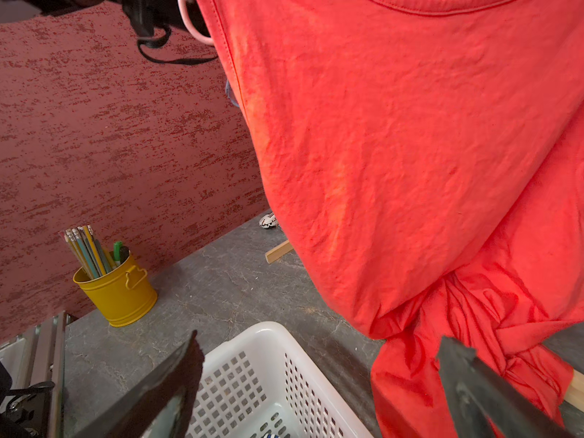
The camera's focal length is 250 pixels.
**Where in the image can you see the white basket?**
(263, 332)

